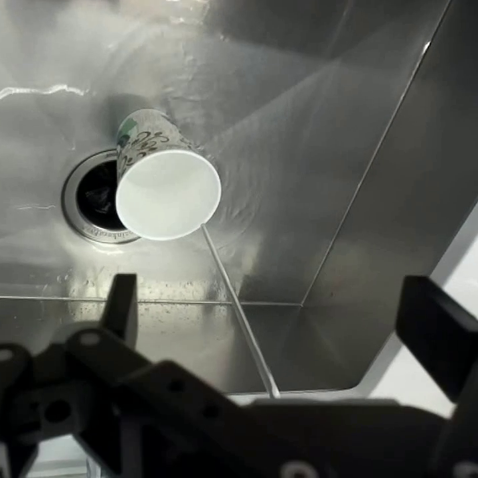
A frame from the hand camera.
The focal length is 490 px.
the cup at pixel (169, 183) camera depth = 39.5cm.
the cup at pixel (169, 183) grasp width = 8.1cm.
